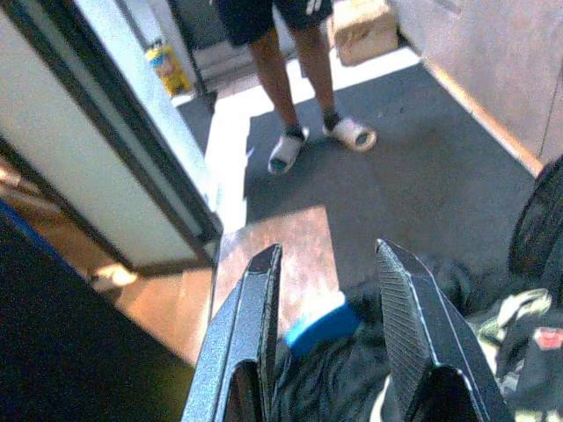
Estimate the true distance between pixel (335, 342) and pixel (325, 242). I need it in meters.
0.679m

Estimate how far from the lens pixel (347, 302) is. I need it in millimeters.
360mm

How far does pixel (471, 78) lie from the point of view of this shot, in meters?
1.144m

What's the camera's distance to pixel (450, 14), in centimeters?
113.9cm

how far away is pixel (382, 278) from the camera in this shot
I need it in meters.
0.108m

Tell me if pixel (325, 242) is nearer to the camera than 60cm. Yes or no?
No

